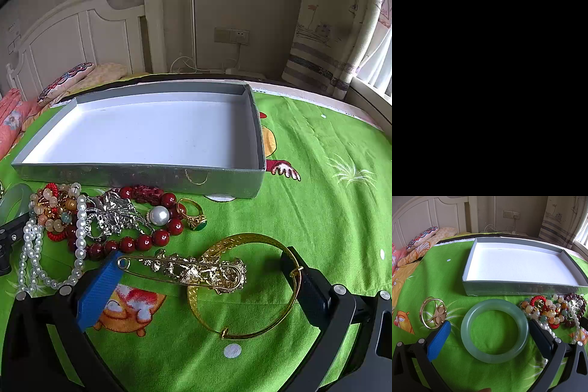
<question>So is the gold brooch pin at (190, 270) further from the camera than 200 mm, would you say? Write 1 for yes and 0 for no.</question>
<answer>0</answer>
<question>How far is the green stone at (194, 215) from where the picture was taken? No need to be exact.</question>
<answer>133 mm</answer>
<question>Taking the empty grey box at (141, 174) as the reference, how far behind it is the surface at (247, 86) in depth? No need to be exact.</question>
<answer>79 mm</answer>
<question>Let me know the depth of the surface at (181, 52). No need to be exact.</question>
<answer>780 mm</answer>
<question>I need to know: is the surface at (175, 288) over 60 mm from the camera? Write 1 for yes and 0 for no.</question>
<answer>1</answer>
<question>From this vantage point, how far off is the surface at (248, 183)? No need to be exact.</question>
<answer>124 mm</answer>
